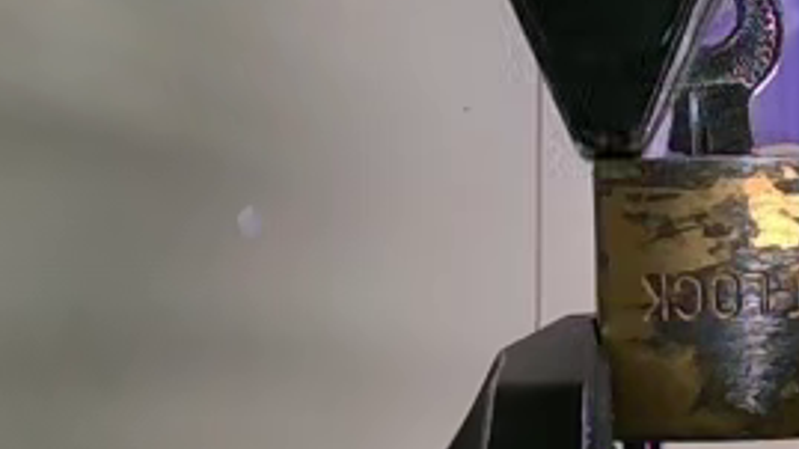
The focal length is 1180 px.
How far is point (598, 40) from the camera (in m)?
0.091
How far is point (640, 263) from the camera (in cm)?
9.5
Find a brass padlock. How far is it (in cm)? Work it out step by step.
Pixel: (741, 260)
Edge pixels: (738, 154), (745, 437)
Size in the image = √((745 - 738)² + (437 - 154)²) = 283 px
Actual size ≈ 2.3 cm
Depth = focal length × actual size / size in the image = 1180 × 2.3 / 283 = 9.6 cm
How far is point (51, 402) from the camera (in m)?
0.182
